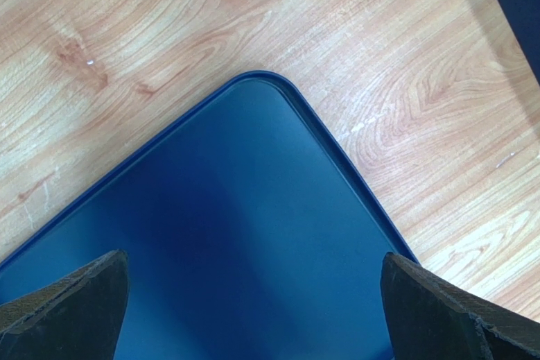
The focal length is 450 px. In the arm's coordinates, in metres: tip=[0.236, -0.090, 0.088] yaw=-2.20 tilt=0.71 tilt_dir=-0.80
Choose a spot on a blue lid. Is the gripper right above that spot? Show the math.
Blue lid: pixel (242, 216)
Where the gripper would land: (232, 217)
Gap right in the picture: about 0.005 m
Gap up in the picture: about 0.001 m
Picture right, in the arm's axes = (cos(yaw), sin(yaw)) = (cos(-2.20), sin(-2.20)) = (-0.589, -0.808)
Picture up, in the arm's axes = (-sin(yaw), cos(yaw)) = (0.808, -0.589)
Move = gap right * picture right + gap up * picture up = 0.005 * (-0.589, -0.808) + 0.001 * (0.808, -0.589) = (-0.002, -0.005) m
Goal = tip + move = (0.236, -0.090) + (-0.002, -0.005) = (0.234, -0.095) m
Length of the move = sqrt((-0.002)^2 + (-0.005)^2) = 0.005 m
Lined up (within 0.02 m)? 0.005 < 0.02, so yes
